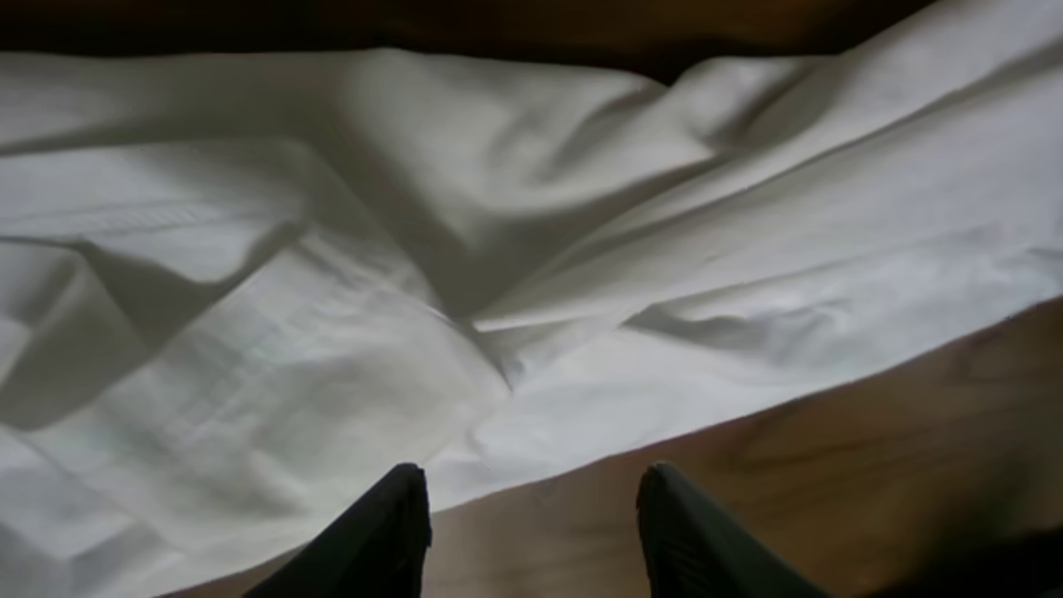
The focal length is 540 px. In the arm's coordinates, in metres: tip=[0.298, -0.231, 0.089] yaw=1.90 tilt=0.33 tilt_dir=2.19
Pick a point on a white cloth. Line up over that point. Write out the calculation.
White cloth: pixel (485, 268)
Where the gripper would land: (446, 308)
Error right in the picture ≈ 0.015 m
Error up in the picture ≈ 0.010 m
Picture right, in the arm's axes = (cos(yaw), sin(yaw)) = (cos(1.90), sin(1.90)) = (-0.323, 0.946)
Picture up, in the arm's axes = (-sin(yaw), cos(yaw)) = (-0.946, -0.323)
Move = error right × picture right + error up × picture up = 0.015 × (-0.323, 0.946) + 0.010 × (-0.946, -0.323) = (-0.014, 0.011) m
Target = tip + move = (0.298, -0.231) + (-0.014, 0.011) = (0.284, -0.220) m
Distance to move = √((-0.014)² + 0.011²) = 0.018 m
Lined up to begin with (within 0.02 m)? 0.018 < 0.02, so yes
